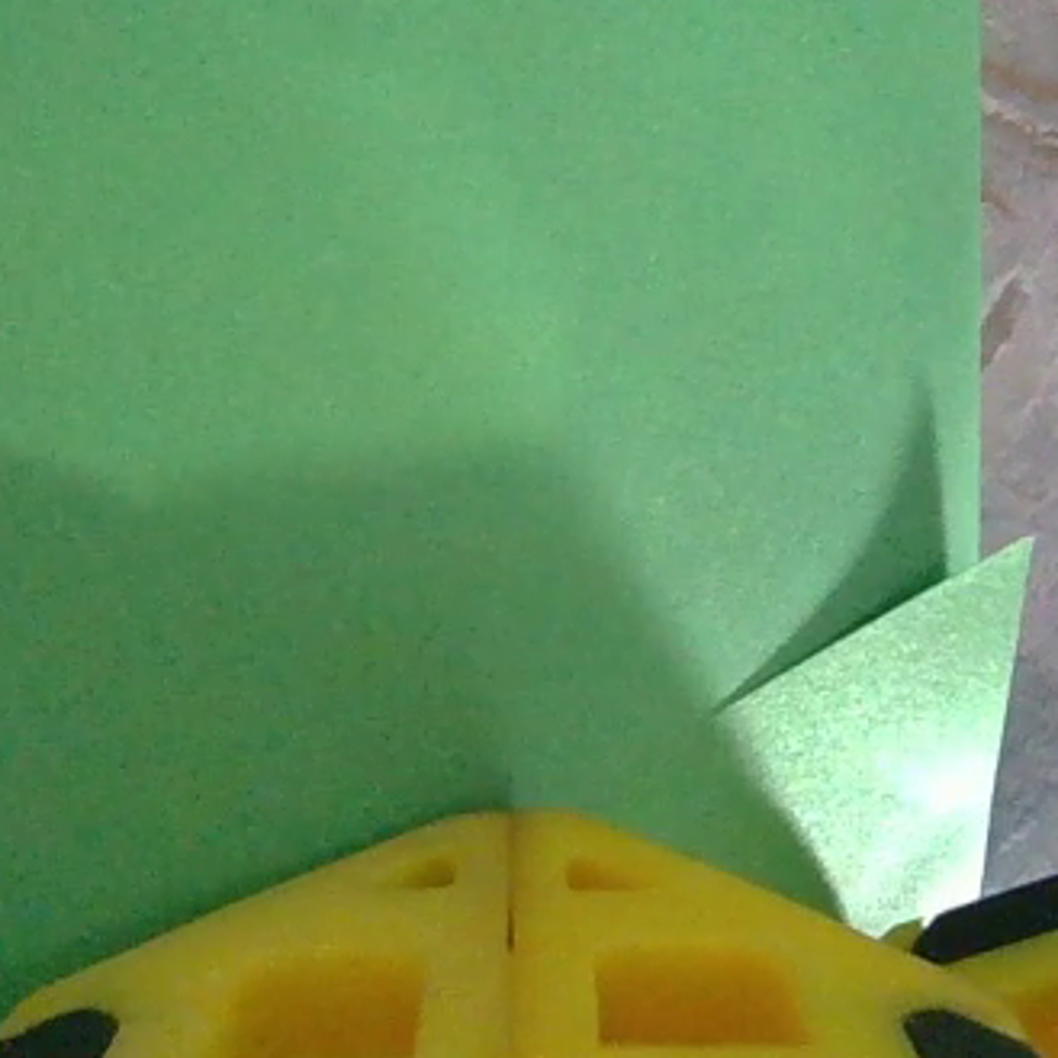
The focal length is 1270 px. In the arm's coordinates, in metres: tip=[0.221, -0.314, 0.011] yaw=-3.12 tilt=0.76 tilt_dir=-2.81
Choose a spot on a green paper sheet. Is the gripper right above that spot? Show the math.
Green paper sheet: pixel (233, 200)
Going straight down, the gripper lands at: (488, 877)
Gap right in the picture ≈ -0.019 m
Gap up in the picture ≈ 0.051 m
Picture right, in the arm's axes = (cos(yaw), sin(yaw)) = (cos(-3.12), sin(-3.12)) = (-1.000, -0.022)
Picture up, in the arm's axes = (-sin(yaw), cos(yaw)) = (0.022, -1.000)
Move = gap right * picture right + gap up * picture up = -0.019 * (-1.000, -0.022) + 0.051 * (0.022, -1.000) = (0.020, -0.051) m
Goal = tip + move = (0.221, -0.314) + (0.020, -0.051) = (0.241, -0.365) m
Length of the move = sqrt(0.020^2 + (-0.051)^2) = 0.055 m
Lined up (within 0.02 m)? 0.055 >= 0.02, so no
